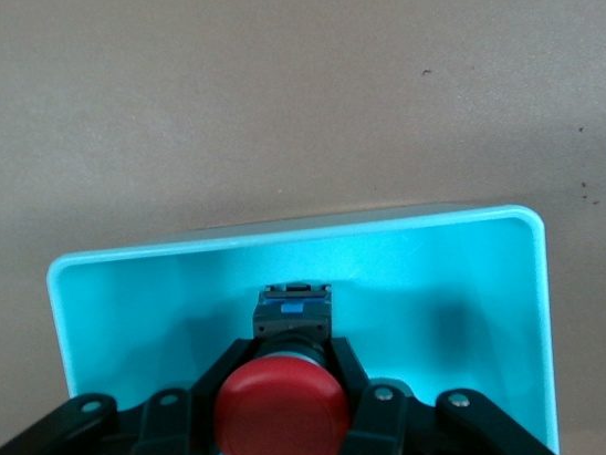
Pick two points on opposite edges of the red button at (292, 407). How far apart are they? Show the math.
True span ≈ 3.6 cm
Edge pixels: (216, 407), (347, 407)
Span in the image = 347 − 216 = 131 px
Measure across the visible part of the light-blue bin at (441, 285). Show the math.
True span ≈ 14.2 cm
Edge pixels: (56, 322), (550, 329)
Span in the image = √((550 − 56)² + (329 − 322)²) = 494 px
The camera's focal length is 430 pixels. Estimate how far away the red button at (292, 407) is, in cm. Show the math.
Distance from the camera = focal length × true span ÷ span in the image = 430 × 3.6 ÷ 131 = 11.8 cm
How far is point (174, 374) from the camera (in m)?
0.180
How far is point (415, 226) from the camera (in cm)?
11.9
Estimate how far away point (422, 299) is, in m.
0.188
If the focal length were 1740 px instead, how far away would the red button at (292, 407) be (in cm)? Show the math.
Distance from the camera = focal length × true span ÷ span in the image = 1740 × 3.6 ÷ 131 = 47.8 cm
